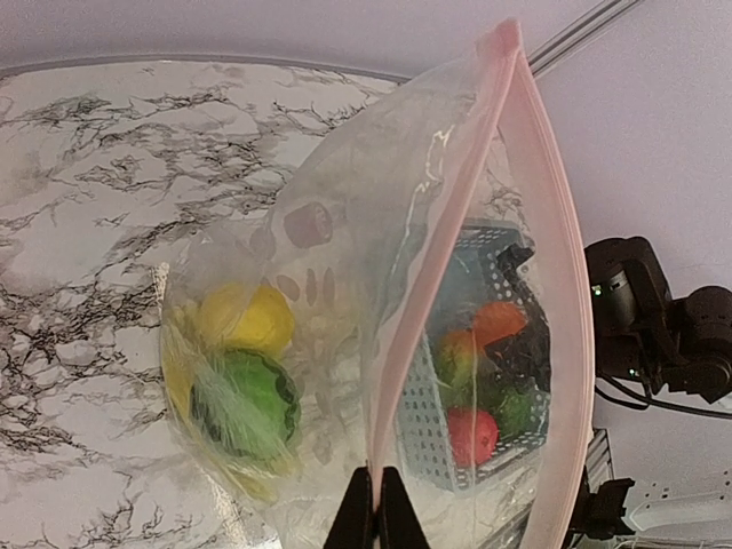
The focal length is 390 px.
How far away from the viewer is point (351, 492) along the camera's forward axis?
0.255ft

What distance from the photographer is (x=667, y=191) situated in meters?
0.497

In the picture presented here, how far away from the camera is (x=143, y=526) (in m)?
0.250

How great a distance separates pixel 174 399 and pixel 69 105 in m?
0.336

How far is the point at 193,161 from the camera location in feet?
1.211

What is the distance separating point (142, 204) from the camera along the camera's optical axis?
32.9 cm

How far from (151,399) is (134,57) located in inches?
15.52

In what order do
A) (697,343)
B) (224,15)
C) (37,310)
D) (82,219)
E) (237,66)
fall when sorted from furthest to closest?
(237,66) → (224,15) → (82,219) → (37,310) → (697,343)

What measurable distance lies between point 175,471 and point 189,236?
0.222 m

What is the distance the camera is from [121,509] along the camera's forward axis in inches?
9.65

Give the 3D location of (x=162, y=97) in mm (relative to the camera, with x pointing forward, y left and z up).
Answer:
(365, 242, 212)

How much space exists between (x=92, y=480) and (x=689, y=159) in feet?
2.820

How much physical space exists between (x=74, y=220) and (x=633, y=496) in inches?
29.27

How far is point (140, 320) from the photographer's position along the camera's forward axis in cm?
30.3

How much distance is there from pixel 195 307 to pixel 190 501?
0.580 feet

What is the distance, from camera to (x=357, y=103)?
20.33 inches

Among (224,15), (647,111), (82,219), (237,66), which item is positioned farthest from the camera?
(647,111)

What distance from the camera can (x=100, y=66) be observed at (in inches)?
12.93

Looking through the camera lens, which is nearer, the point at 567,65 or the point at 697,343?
the point at 697,343

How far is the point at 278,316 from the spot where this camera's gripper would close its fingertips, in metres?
0.198

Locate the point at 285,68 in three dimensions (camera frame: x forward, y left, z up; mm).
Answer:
(467, 121, 294)

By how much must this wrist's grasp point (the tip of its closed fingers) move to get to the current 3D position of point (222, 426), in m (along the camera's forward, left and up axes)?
(0.176, 0.117, -0.058)

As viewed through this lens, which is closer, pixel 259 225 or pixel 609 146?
pixel 259 225

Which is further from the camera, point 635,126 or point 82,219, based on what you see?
point 635,126

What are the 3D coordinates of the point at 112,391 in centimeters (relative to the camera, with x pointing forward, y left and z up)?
(27.4, 22.6, -9.5)

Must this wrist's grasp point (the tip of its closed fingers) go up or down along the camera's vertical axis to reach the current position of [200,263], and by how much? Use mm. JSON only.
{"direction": "up", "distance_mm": 71}

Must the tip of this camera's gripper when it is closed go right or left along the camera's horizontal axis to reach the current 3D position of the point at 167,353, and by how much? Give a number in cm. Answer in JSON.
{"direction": "left", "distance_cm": 18.0}
